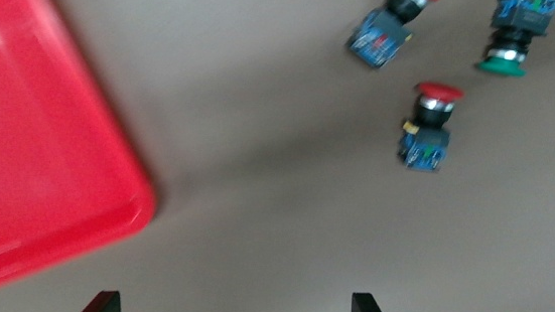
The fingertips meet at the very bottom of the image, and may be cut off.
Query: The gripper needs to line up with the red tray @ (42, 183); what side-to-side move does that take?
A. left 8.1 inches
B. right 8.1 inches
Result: A
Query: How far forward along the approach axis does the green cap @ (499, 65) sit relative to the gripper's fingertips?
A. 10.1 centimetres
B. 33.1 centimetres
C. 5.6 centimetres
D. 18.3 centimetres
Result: D
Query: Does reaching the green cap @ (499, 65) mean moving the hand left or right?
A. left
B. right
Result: B
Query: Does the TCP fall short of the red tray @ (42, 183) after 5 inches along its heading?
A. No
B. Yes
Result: B
